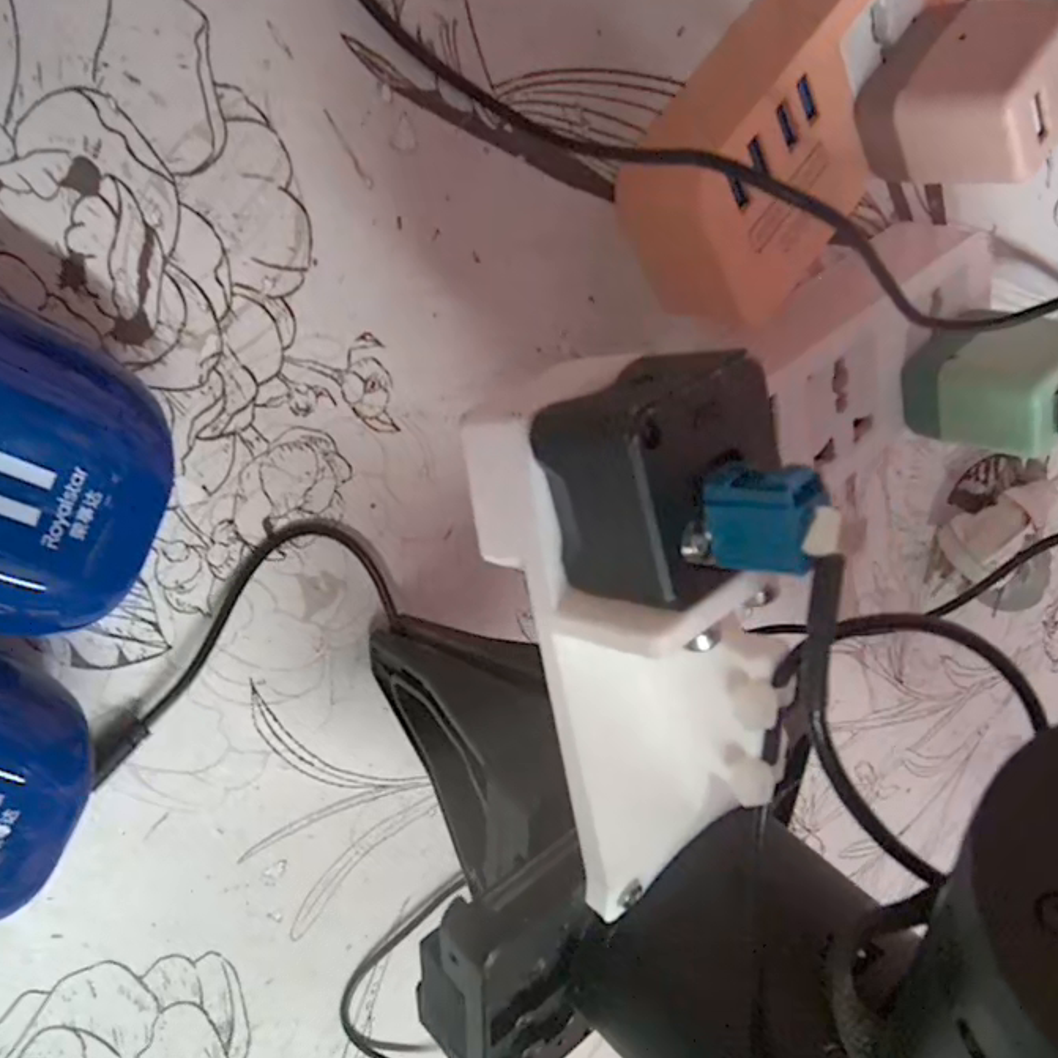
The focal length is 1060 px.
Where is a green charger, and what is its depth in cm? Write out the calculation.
Location: (995, 385)
Opposite edges: (1005, 327), (1020, 461)
Size in pixels = √((1020 - 1005)² + (461 - 327)²) = 135 px
Real size ≈ 4.2 cm
Depth = focal length × real size / size in pixels = 1060 × 4.2 / 135 = 33.0 cm
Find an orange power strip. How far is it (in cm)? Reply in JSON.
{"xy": [765, 153], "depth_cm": 27.9}
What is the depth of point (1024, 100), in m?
0.26
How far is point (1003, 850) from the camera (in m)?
0.13
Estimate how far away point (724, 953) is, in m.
0.20
